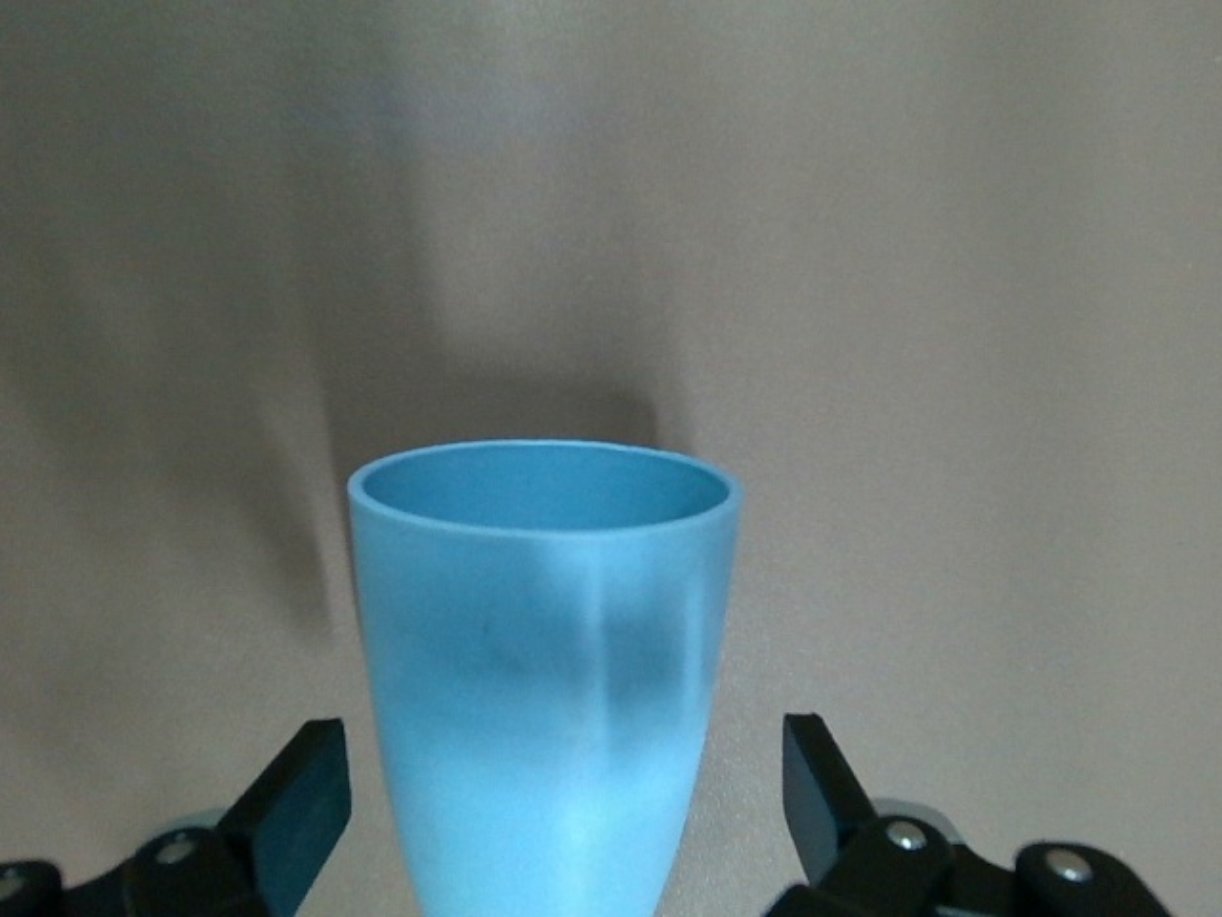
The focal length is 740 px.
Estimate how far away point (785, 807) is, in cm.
14.7
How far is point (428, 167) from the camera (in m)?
0.177
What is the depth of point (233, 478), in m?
0.179
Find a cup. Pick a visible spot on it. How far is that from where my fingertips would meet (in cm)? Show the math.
Where the fingertips would meet: at (567, 730), depth ≈ 16.4 cm
Cup: at (545, 577), depth ≈ 12.0 cm
Forward = object depth − fingertip depth = 12.0 − 16.4 = -4.4 cm
Right of the fingertips ≈ -0.1 cm
Down from the fingertips ≈ -4.1 cm
Straight-line distance = √(forward² + right² + down²) = √((-4.4)² + (-0.1)² + (-4.1)²) = 6.0 cm
